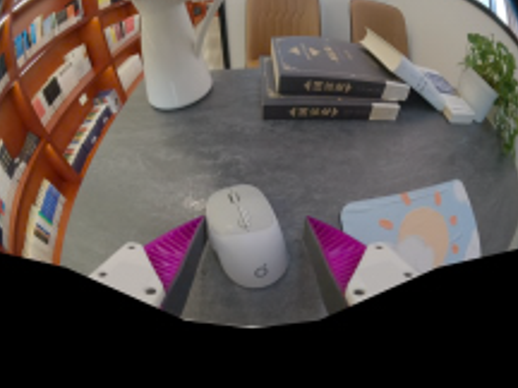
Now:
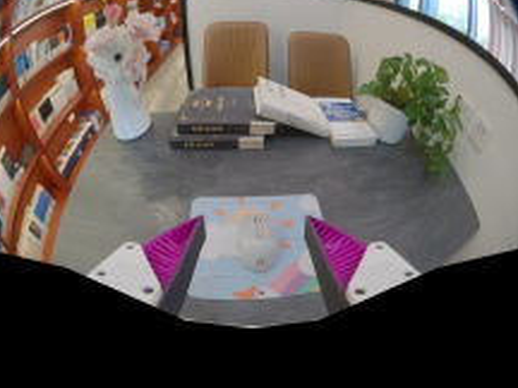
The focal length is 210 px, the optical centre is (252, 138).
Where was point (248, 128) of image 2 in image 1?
[382, 89]
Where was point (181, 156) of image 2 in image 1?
[286, 132]
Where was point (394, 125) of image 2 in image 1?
[485, 103]
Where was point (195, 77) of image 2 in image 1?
[231, 50]
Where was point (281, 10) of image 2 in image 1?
out of view
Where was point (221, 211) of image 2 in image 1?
[389, 222]
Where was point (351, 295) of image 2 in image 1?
on the gripper
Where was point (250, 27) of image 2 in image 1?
out of view
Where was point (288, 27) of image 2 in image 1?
out of view
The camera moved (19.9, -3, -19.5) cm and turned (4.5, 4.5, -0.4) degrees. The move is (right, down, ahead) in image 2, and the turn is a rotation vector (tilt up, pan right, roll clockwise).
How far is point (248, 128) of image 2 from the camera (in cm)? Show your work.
In image 1: (382, 89)
Lens distortion: too large to triangulate
Depth: about 50.4 cm
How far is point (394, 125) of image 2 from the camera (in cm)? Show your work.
In image 1: (485, 103)
Lens distortion: too large to triangulate
Depth: about 49.6 cm
